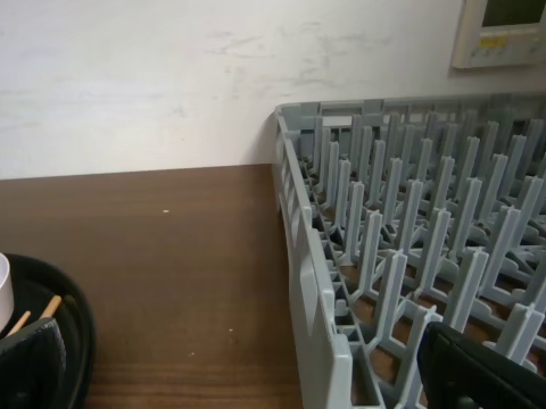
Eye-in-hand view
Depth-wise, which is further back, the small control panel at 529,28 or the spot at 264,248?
the small control panel at 529,28
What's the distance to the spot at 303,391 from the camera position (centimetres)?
26.2 cm
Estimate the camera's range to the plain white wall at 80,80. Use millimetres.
546 mm
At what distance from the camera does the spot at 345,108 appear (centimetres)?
61.8 cm
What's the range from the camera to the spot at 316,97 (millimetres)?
609 mm
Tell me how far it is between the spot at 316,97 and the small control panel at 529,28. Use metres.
0.334 m
